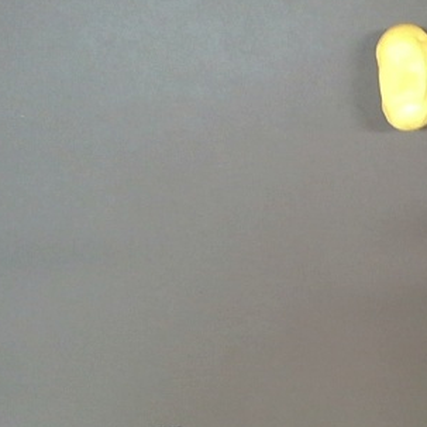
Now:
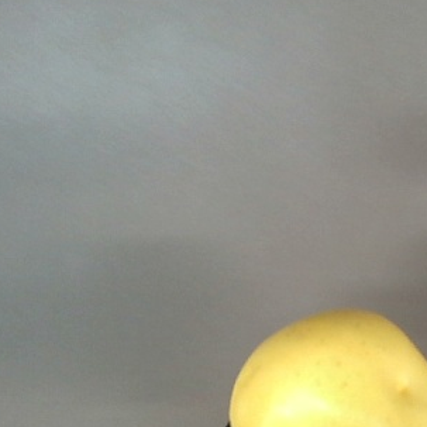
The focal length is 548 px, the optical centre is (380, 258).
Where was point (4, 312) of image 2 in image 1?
[318, 142]
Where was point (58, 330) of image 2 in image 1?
[346, 152]
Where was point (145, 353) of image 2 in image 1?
[394, 163]
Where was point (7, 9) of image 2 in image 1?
out of view
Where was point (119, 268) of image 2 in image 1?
[382, 114]
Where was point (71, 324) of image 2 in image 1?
[354, 148]
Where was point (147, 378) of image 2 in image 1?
[393, 178]
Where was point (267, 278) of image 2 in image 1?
out of view
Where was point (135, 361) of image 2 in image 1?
[388, 168]
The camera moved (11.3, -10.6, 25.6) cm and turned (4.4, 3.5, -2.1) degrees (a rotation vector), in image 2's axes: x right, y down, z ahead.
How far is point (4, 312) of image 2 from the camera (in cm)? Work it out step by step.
Same point in image 1: (318, 142)
Lens distortion: too large to triangulate
Depth ≈ 29.5 cm
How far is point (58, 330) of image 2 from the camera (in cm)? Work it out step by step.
Same point in image 1: (346, 152)
Lens distortion: small
Corrected for the turn = (346, 152) rotated by (-4.4, -3.5, 2.1) degrees = (316, 193)
Parallax in x = 316 − 58 = 258 px
Pixels from centre = 316 − 380 = -64 px
Depth = (focal length × move right − pixels from centre × move ahead) ÷ parallax = (548 × 11.3 − (-64) × 25.6) ÷ 258 = (6192.4 − (-1638.4)) ÷ 258 = 7830.8 ÷ 258 = 30.4 cm
